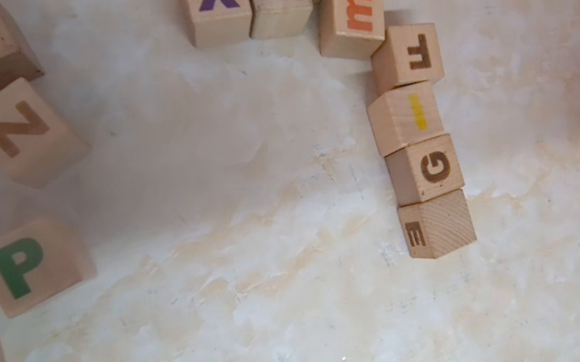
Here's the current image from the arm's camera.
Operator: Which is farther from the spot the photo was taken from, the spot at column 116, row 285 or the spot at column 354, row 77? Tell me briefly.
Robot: I think the spot at column 354, row 77.
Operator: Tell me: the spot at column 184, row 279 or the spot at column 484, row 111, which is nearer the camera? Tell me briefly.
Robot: the spot at column 184, row 279
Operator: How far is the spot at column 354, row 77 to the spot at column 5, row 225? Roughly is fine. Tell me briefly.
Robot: Looks like 189 millimeters.
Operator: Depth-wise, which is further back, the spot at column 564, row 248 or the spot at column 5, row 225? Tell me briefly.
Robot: I think the spot at column 564, row 248.
